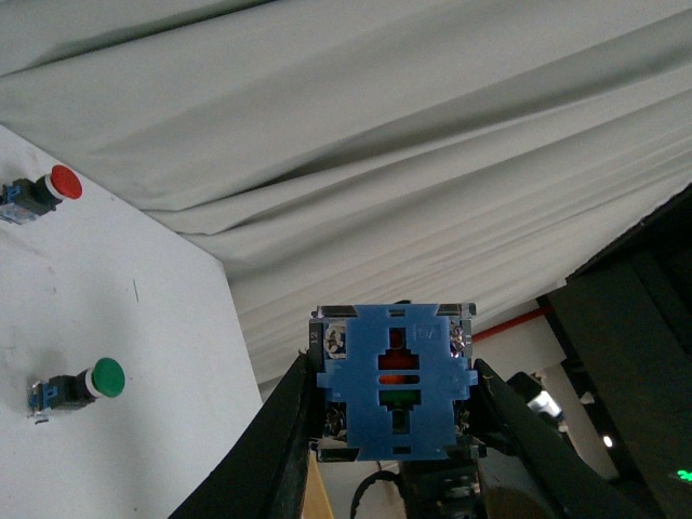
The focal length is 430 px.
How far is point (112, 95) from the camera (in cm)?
46.9
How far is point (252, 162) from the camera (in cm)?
66.7
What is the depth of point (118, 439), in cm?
47.5
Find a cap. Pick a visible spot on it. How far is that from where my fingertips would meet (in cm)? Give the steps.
Where the fingertips would meet: at (384, 356), depth ≈ 10.2 cm
Cap: at (106, 375), depth ≈ 39.1 cm
Ahead = object depth - fingertip depth = 39.1 - 10.2 = 28.9 cm
Right of the fingertips ≈ -22.8 cm
Down from the fingertips ≈ 8.0 cm
Distance = √(ahead² + right² + down²) = √(28.9² + (-22.8)² + 8.0²) = 37.7 cm
